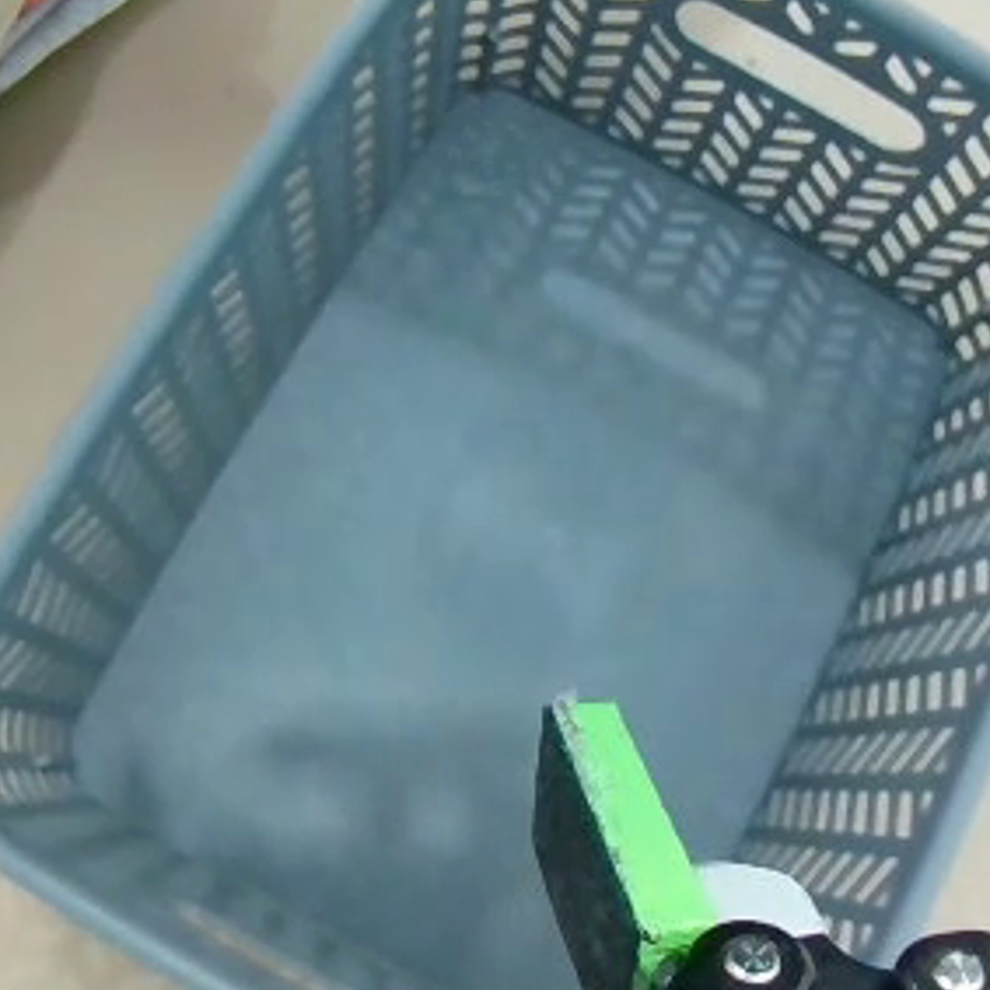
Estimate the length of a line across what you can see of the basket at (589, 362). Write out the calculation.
True size: about 22.2 cm
Opposite edges: (175, 278), (989, 757)
Size in pixels = sqrt((989 - 175)^2 + (757 - 278)^2) = 944 px
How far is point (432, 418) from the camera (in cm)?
41.1
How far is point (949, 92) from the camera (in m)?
0.338
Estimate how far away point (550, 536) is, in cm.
40.3
